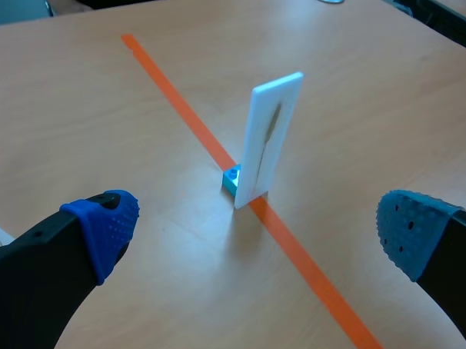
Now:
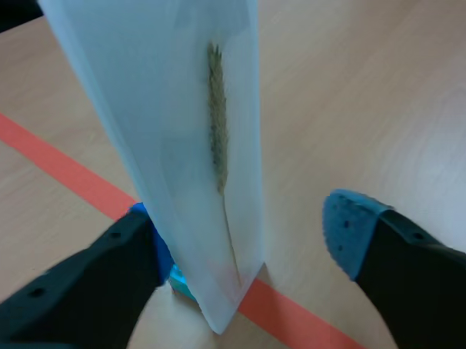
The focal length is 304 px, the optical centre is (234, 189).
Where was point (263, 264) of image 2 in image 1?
[267, 191]
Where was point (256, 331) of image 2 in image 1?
[252, 215]
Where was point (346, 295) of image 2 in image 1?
[298, 218]
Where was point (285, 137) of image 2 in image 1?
[306, 140]
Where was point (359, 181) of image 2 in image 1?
[332, 177]
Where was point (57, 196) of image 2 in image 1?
[177, 122]
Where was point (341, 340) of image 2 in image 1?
[287, 232]
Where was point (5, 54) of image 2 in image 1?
[160, 20]
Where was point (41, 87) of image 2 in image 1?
[178, 53]
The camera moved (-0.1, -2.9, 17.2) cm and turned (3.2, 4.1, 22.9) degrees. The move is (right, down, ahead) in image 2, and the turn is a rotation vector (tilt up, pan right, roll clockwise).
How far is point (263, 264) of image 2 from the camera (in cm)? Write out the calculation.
Match in image 1: (267, 191)
Lens distortion: small
Without the rotation = (267, 191) rotated by (-3.2, -4.1, -22.9) degrees = (247, 199)
Parallax in y = 199 - 264 = -65 px
Pixels from centre = 199 - 189 = 10 px
Depth = (focal length · move down - pixels from centre · move ahead) / parallax = (304 · (-2.9) - 10 · 17.2) / (-65) = (-881.6 - 172) / (-65) = -1053.6 / (-65) = 16.2 cm
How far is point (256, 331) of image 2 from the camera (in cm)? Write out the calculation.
Match in image 1: (252, 215)
Lens distortion: small
Without the rotation = (252, 215) rotated by (-3.2, -4.1, -22.9) degrees = (243, 227)
Parallax in y = 227 - 331 = -104 px
Pixels from centre = 227 - 189 = 38 px
Depth = (focal length · move down - pixels from centre · move ahead) / parallax = (304 · (-2.9) - 38 · 17.2) / (-104) = (-881.6 - 653.6) / (-104) = -1535.2 / (-104) = 14.8 cm
